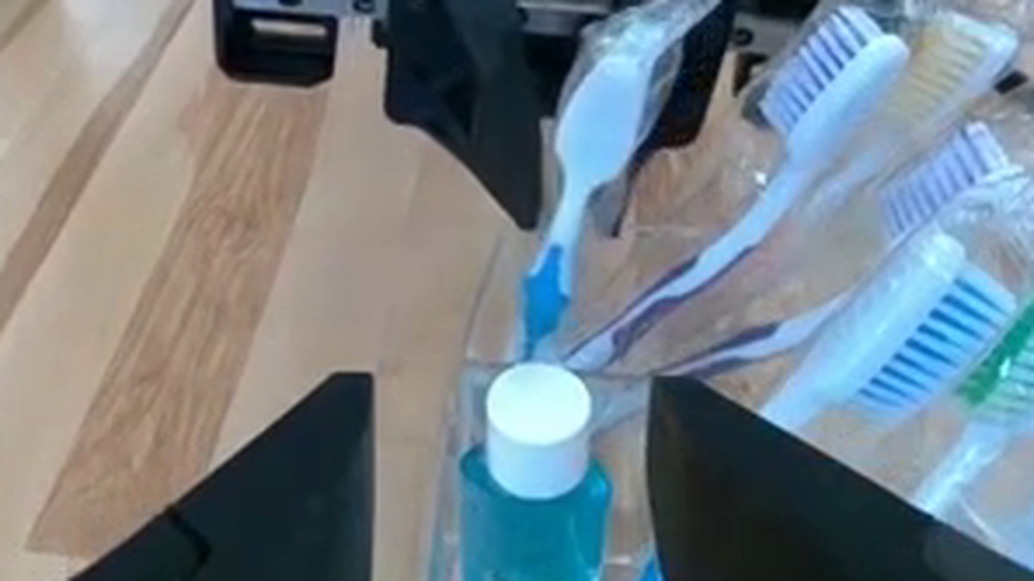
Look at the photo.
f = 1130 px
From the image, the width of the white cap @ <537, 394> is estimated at 2.0 centimeters.
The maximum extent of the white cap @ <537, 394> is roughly 2.9 centimeters.
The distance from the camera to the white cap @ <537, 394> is 24.3 centimeters.
